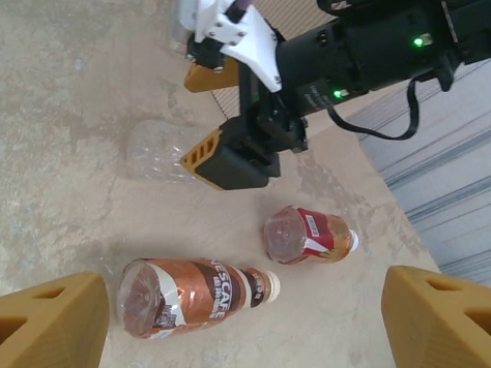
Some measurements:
Tell me if the brown bottle at x=167, y=296 would slide into a 3 centimeters opening without touching the sides. Yes or no?

No.

Can you tell how far the brown bottle at x=167, y=296 is from the camera?

28.8 centimeters.

